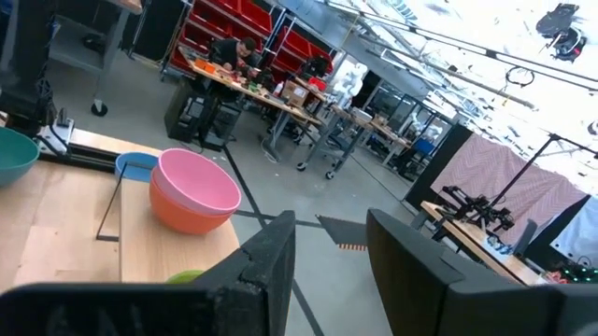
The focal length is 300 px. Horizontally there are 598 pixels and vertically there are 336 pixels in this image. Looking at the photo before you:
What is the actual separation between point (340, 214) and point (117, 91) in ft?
9.104

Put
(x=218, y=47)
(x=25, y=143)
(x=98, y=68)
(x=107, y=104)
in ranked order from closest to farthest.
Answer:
1. (x=25, y=143)
2. (x=98, y=68)
3. (x=107, y=104)
4. (x=218, y=47)

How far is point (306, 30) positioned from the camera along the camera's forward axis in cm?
495.2

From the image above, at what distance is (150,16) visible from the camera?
157.39 inches

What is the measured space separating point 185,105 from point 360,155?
383.8cm

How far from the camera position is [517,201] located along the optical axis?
3491 mm

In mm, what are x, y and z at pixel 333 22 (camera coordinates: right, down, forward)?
(562, -2505, 5117)

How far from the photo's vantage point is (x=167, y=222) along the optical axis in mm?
470

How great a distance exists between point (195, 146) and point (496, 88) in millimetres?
4278

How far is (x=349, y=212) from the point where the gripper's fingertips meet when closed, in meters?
3.680

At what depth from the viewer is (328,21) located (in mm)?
5082

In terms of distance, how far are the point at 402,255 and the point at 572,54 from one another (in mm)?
4565

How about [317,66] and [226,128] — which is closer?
[226,128]

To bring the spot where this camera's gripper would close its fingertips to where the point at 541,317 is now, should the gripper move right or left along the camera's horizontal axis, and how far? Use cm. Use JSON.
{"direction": "right", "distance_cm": 2.0}

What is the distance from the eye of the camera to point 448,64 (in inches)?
189.14

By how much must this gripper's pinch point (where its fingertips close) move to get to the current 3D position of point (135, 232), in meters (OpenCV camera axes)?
(-0.256, 0.076, 0.339)

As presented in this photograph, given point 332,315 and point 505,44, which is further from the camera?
point 505,44

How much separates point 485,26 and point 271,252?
4.979 metres

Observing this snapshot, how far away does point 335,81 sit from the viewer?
3672 millimetres

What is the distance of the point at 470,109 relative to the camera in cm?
472.3

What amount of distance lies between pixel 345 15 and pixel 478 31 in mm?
2122

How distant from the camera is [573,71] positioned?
3.320m

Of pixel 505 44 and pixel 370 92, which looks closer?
pixel 505 44

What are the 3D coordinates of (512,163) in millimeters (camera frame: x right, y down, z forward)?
(2823, -81, 3976)

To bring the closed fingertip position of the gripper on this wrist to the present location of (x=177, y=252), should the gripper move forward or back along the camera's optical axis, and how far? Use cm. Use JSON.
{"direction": "forward", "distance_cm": 34.9}

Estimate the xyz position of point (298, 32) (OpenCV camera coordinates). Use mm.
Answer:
(-25, -2253, 4920)

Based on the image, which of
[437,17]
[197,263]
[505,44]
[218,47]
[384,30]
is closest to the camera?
[197,263]
